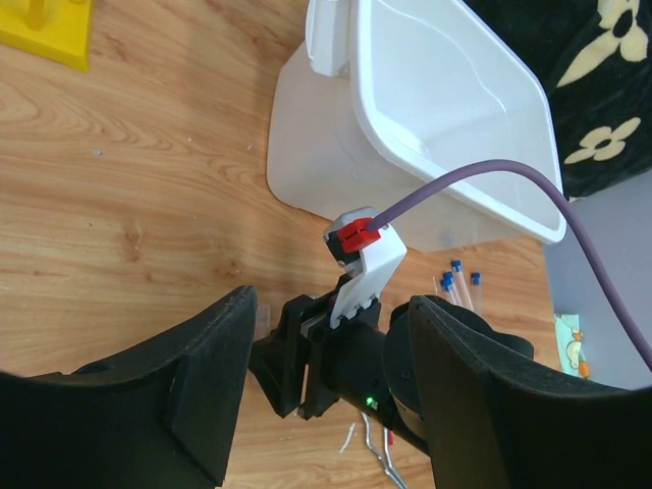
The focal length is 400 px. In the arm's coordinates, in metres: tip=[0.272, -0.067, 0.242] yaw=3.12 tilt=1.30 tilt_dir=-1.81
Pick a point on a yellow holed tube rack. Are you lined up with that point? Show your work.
Yellow holed tube rack: at (51, 30)
Where the gripper would land if lowered vertically: (157, 344)
Gap right in the image: about -0.127 m
Gap up in the image: about 0.232 m
Image right, in the arm's axes = (cos(yaw), sin(yaw)) = (cos(3.12), sin(3.12)) = (-1.000, 0.022)
Image up, in the arm's axes = (-sin(yaw), cos(yaw)) = (-0.022, -1.000)
Move = gap right * image right + gap up * image up = -0.127 * (-1.000, 0.022) + 0.232 * (-0.022, -1.000) = (0.122, -0.235) m
Target = tip + move = (0.272, -0.067) + (0.122, -0.235) = (0.394, -0.302) m
Length of the move = sqrt(0.122^2 + (-0.235)^2) = 0.265 m
Lined up (within 0.02 m)? 0.265 >= 0.02, so no
